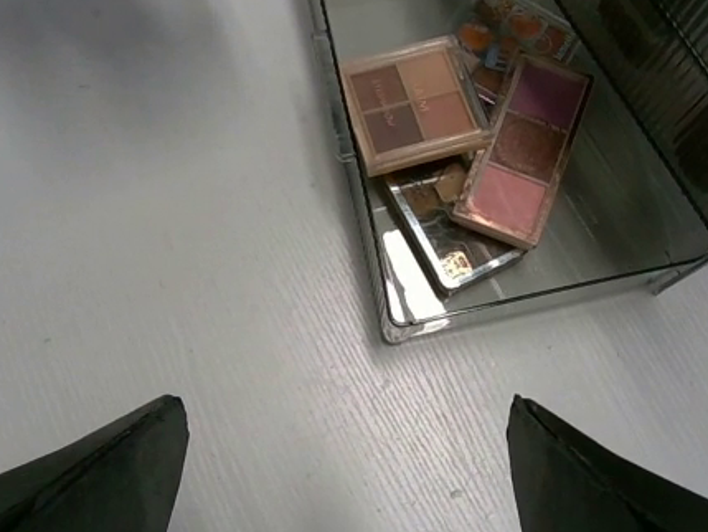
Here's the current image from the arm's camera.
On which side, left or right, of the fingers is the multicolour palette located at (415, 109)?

right

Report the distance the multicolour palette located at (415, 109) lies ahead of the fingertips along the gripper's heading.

approx. 224 mm

